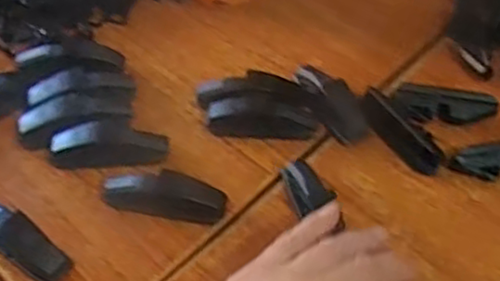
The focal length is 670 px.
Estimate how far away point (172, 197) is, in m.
0.393
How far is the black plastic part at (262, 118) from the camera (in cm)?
44.9
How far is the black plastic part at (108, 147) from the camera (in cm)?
42.9
